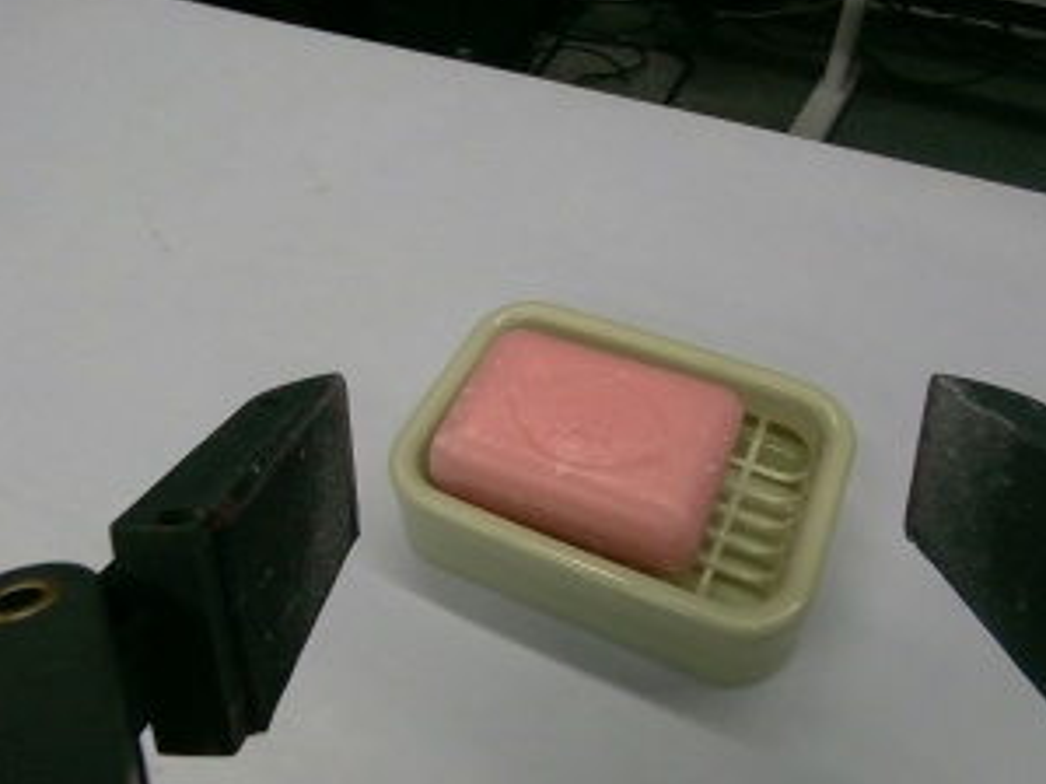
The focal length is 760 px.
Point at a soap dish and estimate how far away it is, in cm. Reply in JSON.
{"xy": [711, 617], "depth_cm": 18.5}
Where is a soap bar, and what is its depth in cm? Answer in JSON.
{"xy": [582, 442], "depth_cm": 20.2}
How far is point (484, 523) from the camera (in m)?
0.202
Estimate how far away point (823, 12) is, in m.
1.758
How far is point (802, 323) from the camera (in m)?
0.289
